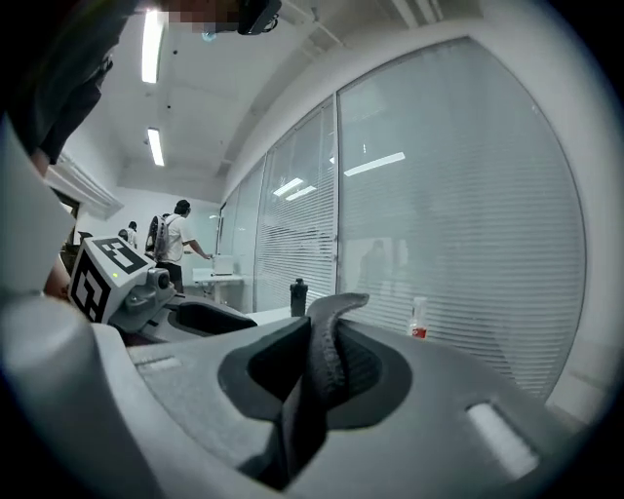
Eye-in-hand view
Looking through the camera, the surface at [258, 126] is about 226.4 centimeters away.
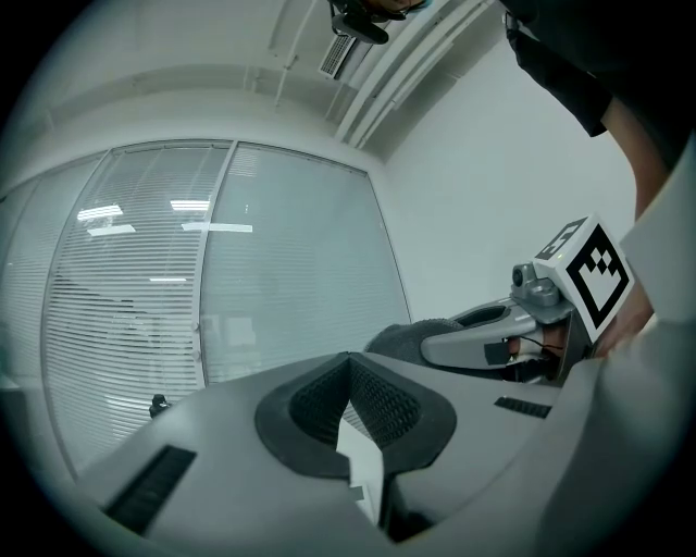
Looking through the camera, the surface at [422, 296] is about 108.9 centimeters away.
